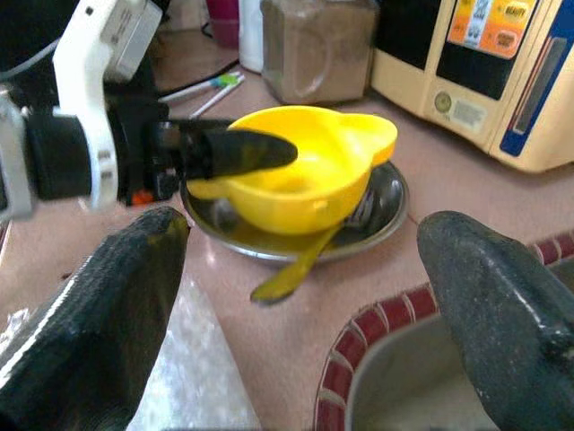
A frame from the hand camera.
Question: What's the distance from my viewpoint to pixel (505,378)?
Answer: ~2.5 inches

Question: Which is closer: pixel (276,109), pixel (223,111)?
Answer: Pixel (276,109)

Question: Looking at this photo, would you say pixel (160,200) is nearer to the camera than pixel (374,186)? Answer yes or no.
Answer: Yes

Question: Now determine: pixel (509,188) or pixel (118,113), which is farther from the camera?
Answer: Pixel (509,188)

